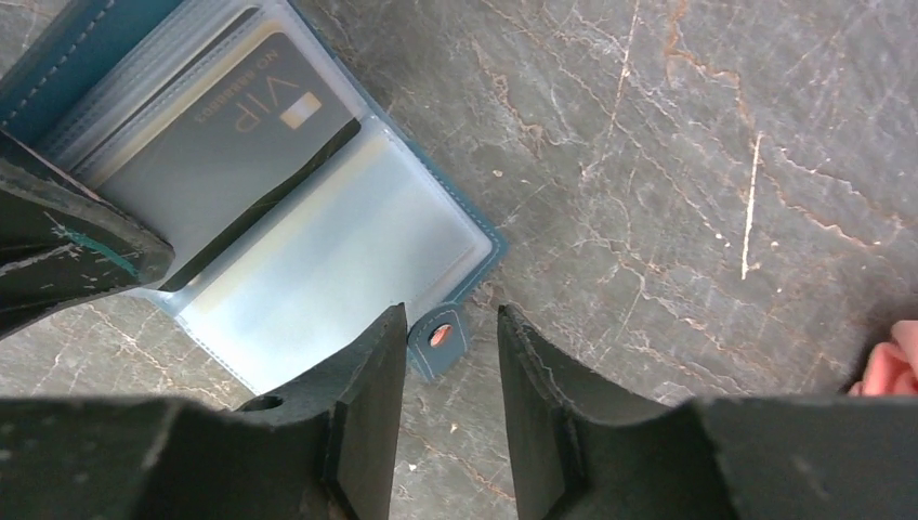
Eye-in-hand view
<question>Looking at the image, how far left or right of the fingertips is the card holder at (362, 237)?
(A) right 31 millimetres
(B) left 31 millimetres</question>
<answer>(B)</answer>
<question>fingertips to the card holder at (362, 237), forward component along the gripper's pointing direction only (millimetres)?</question>
<answer>27 millimetres</answer>
